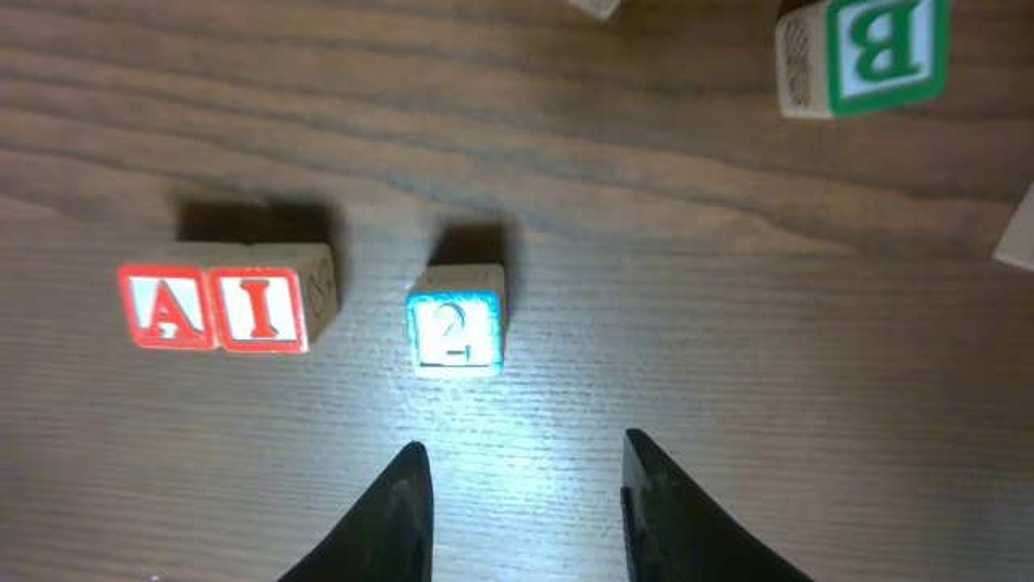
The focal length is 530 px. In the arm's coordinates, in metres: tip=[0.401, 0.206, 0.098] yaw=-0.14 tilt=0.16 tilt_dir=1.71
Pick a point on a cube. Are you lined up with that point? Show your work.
Cube: pixel (275, 285)
Where the gripper would land: (525, 303)
Error right in the image ≈ -0.079 m
Error up in the image ≈ 0.014 m
Image right, in the arm's axes = (cos(yaw), sin(yaw)) = (cos(-0.14), sin(-0.14)) = (0.990, -0.140)
Image up, in the arm's axes = (-sin(yaw), cos(yaw)) = (0.140, 0.990)
Move = error right · image right + error up · image up = -0.079 · (0.990, -0.140) + 0.014 · (0.140, 0.990) = (-0.076, 0.025) m
Target = tip + move = (0.401, 0.206) + (-0.076, 0.025) = (0.325, 0.231) m
Length of the move = √((-0.076)² + 0.025²) = 0.080 m
Lined up (within 0.02 m)? 0.080 ≥ 0.02, so no
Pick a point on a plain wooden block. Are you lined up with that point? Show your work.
Plain wooden block: pixel (1013, 251)
Where the gripper would land: (525, 303)
Error right in the image ≈ 0.165 m
Error up in the image ≈ 0.024 m
Image right, in the arm's axes = (cos(yaw), sin(yaw)) = (cos(-0.14), sin(-0.14)) = (0.990, -0.140)
Image up, in the arm's axes = (-sin(yaw), cos(yaw)) = (0.140, 0.990)
Move = error right · image right + error up · image up = 0.165 · (0.990, -0.140) + 0.024 · (0.140, 0.990) = (0.167, 0.001) m
Target = tip + move = (0.401, 0.206) + (0.167, 0.001) = (0.568, 0.207) m
Length of the move = √(0.167² + 0.001²) = 0.167 m
Lined up (within 0.02 m)? 0.167 ≥ 0.02, so no
